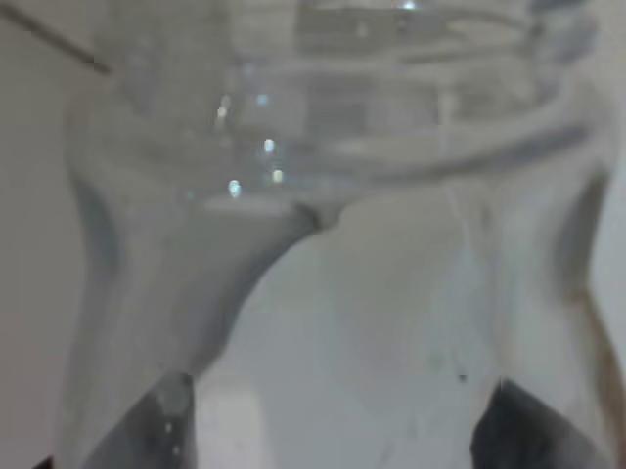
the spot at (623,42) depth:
10 inches.
